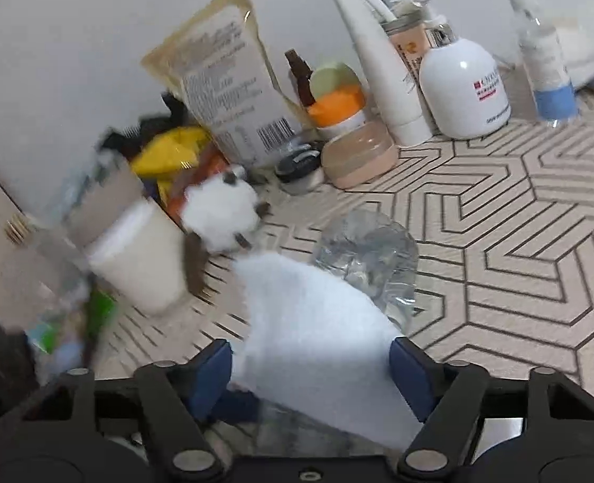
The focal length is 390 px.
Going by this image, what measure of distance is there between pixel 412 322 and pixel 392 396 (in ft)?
0.305

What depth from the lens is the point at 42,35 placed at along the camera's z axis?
55.5 centimetres

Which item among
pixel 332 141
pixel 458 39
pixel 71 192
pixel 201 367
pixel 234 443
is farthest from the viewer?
pixel 71 192

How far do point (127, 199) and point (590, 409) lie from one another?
359 millimetres

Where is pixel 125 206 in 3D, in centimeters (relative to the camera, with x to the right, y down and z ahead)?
(-15.6, -3.3, 33.4)

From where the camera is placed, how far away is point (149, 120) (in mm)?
585

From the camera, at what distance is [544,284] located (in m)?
0.176

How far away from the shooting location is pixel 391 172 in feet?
1.124

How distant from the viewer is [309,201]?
1.257ft

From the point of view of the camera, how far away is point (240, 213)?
0.375 m

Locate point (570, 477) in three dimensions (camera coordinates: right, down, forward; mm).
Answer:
(43, 37, 42)

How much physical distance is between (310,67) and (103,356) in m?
0.439

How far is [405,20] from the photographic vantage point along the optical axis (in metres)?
0.315

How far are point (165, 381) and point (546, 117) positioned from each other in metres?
0.324

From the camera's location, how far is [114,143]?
59.1cm

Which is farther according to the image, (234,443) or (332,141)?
(332,141)

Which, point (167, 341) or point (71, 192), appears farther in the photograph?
point (71, 192)
